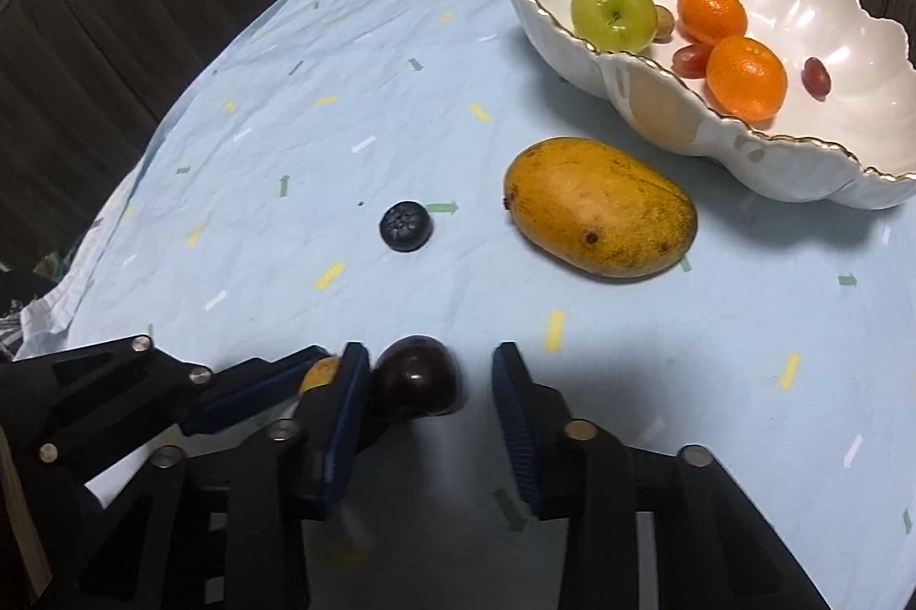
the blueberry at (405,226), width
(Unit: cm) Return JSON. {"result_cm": 2.2}
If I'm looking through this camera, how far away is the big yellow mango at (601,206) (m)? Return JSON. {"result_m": 0.123}
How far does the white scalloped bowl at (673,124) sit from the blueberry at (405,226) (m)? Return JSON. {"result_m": 0.109}
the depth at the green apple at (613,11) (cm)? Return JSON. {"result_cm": 16.2}
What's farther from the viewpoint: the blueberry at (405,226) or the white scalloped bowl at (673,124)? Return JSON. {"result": "blueberry"}
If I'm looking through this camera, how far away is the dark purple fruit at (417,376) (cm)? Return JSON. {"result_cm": 11.8}
